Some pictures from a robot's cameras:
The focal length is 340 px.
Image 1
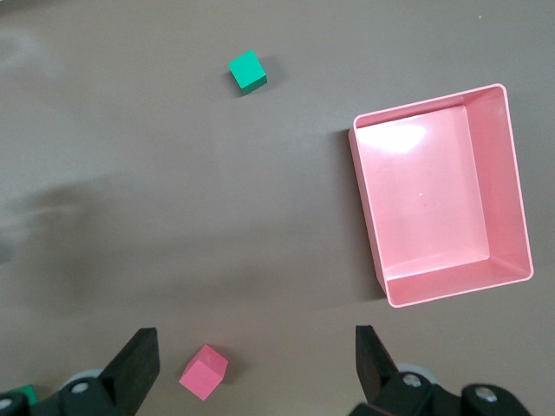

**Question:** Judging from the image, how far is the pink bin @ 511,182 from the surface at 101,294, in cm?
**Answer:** 77.4 cm

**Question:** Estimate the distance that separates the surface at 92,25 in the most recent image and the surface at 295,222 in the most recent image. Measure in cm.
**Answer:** 52.0 cm

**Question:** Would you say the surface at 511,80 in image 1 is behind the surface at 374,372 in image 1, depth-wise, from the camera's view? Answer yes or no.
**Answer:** yes

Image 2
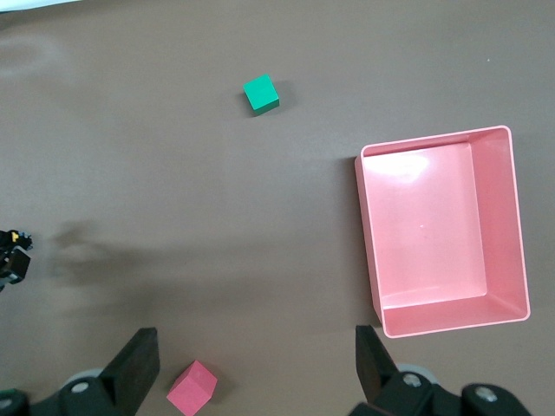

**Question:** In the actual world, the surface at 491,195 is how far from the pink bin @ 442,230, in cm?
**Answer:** 10.3 cm

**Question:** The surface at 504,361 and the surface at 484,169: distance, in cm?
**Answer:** 37.9 cm

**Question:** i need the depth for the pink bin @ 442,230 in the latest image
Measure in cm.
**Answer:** 63.7 cm

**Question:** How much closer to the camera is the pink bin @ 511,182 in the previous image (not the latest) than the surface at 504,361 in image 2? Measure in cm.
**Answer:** 10.6 cm

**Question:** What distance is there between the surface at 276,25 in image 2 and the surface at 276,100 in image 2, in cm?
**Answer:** 15.6 cm

